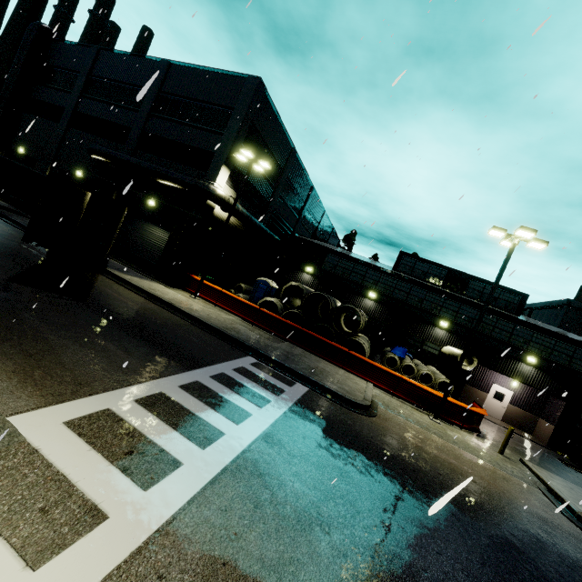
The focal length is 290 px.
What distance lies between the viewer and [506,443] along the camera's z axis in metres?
13.5

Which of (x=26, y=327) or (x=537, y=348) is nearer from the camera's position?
(x=26, y=327)

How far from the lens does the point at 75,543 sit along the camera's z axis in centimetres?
316

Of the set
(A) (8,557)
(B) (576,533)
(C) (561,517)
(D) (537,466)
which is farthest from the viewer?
(D) (537,466)

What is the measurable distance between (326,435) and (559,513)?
9.02 m

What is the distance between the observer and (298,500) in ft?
17.2

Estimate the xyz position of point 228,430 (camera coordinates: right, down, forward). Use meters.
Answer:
(-1.38, 3.08, 6.43)

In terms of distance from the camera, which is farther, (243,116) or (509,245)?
(243,116)

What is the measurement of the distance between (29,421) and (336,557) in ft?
16.8

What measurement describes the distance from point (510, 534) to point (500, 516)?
0.76m

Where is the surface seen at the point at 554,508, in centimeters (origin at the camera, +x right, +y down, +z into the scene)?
(912, 755, 1009)

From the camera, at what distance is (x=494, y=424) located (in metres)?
20.7

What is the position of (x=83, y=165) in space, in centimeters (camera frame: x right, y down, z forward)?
(-1679, -1018, 2352)

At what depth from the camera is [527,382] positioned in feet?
69.5

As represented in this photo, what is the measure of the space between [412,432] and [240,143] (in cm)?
1973

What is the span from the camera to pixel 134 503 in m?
3.88

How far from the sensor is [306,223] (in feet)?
125

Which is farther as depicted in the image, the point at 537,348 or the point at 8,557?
the point at 537,348

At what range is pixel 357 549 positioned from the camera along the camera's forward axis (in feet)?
15.5

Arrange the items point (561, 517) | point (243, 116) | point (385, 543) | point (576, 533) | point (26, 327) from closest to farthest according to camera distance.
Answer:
1. point (385, 543)
2. point (26, 327)
3. point (576, 533)
4. point (561, 517)
5. point (243, 116)

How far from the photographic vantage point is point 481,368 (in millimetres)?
23812

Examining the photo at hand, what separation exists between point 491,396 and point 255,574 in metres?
26.3

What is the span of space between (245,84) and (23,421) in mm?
21869
